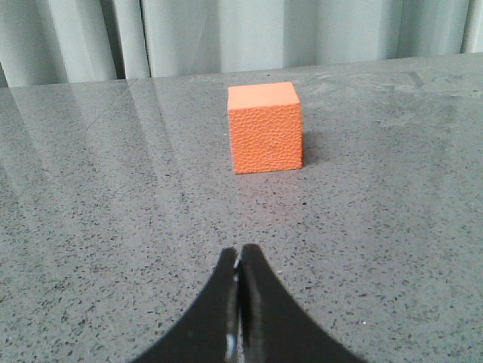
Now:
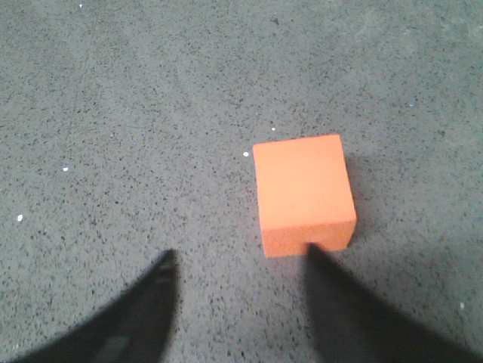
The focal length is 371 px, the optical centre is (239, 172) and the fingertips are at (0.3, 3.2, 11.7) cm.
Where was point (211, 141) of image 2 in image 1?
[199, 130]
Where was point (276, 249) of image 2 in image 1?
[242, 154]
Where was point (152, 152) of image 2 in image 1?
[150, 135]
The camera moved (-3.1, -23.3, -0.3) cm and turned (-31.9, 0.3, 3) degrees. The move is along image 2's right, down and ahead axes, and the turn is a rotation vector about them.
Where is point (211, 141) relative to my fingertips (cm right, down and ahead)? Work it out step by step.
Same point in image 1: (199, 130)
Lens distortion: small
With the camera's turn undone = (199, 130) rotated by (31.9, -0.3, -3) degrees = (177, -118)
Disparity in y = -118 - 141 = -259 px
Pixels from centre = -118 - 172 = -290 px
Depth = (focal length * move down - pixels from centre * move ahead) / disparity = (371 * (-23.3) - (-290) * (-0.3)) / (-259) = (-8644.3 - 87) / (-259) = -8731.3 / (-259) = 33.7 cm
Right of the camera = (x - centre x) * depth / focal length = (211 - 239) * 33.7 / 371 = -2.5 cm
Down from the camera = (y - centre y) * depth / focal length = (141 - 172) * 33.7 / 371 = -2.8 cm
Offset = (right, down, depth) - fingertips = (-2.5, -2.8, 33.7) - (0.3, 3.2, 11.7) = (-2.8, -6.0, 22.0) cm
Between the fingers? no
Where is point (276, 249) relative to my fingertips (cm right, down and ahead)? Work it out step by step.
Same point in image 1: (242, 154)
Lens distortion: small
With the camera's turn undone = (242, 154) rotated by (31.9, -0.3, -3) degrees = (233, -85)
Disparity in y = -85 - 249 = -334 px
Pixels from centre = -85 - 172 = -257 px
Depth = (focal length * move down - pixels from centre * move ahead) / disparity = (371 * (-23.3) - (-257) * (-0.3)) / (-334) = (-8644.3 - 77.1) / (-334) = -8721.4 / (-334) = 26.1 cm
Right of the camera = (x - centre x) * depth / focal length = (276 - 239) * 26.1 / 371 = 2.6 cm
Down from the camera = (y - centre y) * depth / focal length = (249 - 172) * 26.1 / 371 = 5.4 cm
Offset = (right, down, depth) - fingertips = (2.6, 5.4, 26.1) - (0.3, 3.2, 11.7) = (2.3, 2.2, 14.4) cm
Between the fingers? no
